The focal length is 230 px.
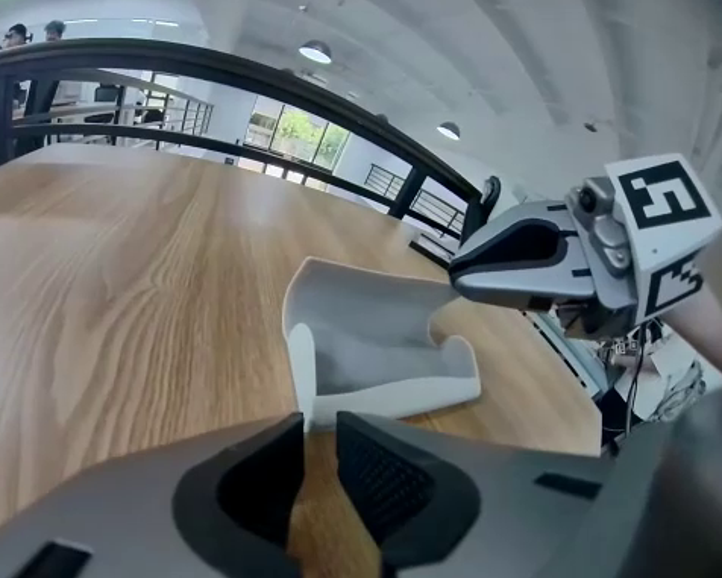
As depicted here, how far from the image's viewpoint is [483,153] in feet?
14.737

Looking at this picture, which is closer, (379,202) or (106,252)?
(106,252)

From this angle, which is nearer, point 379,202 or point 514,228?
point 514,228

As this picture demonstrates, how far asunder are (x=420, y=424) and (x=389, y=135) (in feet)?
2.539

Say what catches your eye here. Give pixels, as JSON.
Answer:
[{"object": "glasses case", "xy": [382, 351]}]

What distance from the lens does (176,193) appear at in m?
0.235

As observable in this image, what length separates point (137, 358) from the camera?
0.083 meters

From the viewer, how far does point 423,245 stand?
1.801 ft

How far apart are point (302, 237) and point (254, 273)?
0.390 ft

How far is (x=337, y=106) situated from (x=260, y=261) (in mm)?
584

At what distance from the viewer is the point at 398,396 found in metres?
0.135

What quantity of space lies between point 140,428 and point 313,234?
0.290 m

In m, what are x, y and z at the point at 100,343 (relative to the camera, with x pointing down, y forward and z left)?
(0.030, 0.074, 0.140)

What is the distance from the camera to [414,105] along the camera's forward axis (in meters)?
4.866

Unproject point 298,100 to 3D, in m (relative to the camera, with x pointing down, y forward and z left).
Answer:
(-0.504, 0.497, 0.144)

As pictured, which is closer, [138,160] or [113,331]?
[113,331]

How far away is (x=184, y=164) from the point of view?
0.329m

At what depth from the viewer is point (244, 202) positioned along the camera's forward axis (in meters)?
0.301
